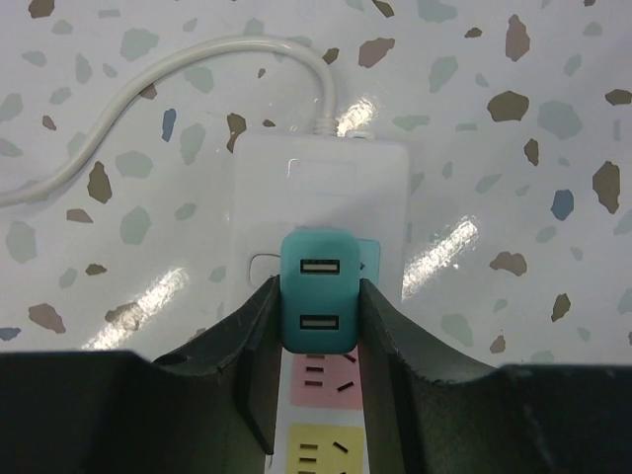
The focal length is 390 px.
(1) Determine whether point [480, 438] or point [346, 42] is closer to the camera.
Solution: point [480, 438]
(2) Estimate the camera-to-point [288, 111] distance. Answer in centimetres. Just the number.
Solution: 19
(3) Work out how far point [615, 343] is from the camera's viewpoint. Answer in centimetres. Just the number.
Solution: 20
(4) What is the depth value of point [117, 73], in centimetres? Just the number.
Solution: 19
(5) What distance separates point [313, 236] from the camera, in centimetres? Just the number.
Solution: 13
